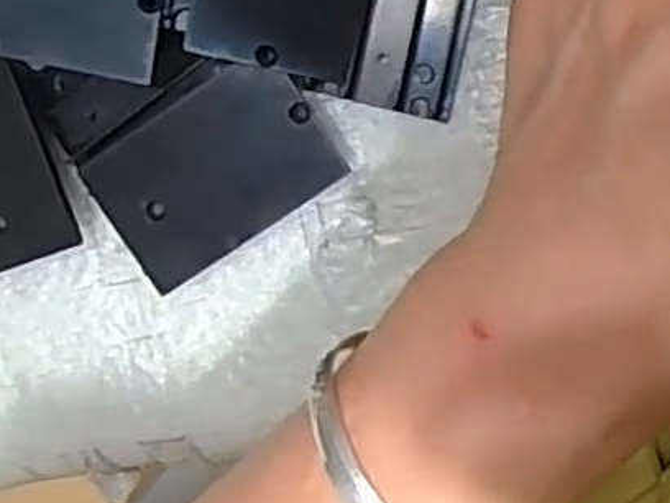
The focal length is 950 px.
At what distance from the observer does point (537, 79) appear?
6.41 inches

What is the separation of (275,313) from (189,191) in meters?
0.036

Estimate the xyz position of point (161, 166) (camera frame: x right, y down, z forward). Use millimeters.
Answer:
(-40, -20, 232)

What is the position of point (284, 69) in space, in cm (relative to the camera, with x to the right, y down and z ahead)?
(-1.1, -4.2, 22.0)

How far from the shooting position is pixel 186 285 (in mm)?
241

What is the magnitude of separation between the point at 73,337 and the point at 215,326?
37mm

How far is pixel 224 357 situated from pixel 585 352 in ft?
0.393

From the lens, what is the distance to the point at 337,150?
0.737ft

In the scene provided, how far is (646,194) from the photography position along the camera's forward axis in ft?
0.458

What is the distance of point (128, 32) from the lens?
0.215 m

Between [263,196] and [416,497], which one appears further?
[263,196]

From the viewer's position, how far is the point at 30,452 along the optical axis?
10.36 inches

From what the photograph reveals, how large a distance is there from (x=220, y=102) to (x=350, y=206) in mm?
38

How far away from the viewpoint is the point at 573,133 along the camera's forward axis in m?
0.150

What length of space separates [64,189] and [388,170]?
0.253ft

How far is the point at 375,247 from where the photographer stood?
0.755 feet

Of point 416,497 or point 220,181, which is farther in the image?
point 220,181

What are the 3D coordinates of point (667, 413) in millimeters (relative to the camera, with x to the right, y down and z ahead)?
(51, 25, 143)

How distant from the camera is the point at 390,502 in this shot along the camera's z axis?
15.9 cm
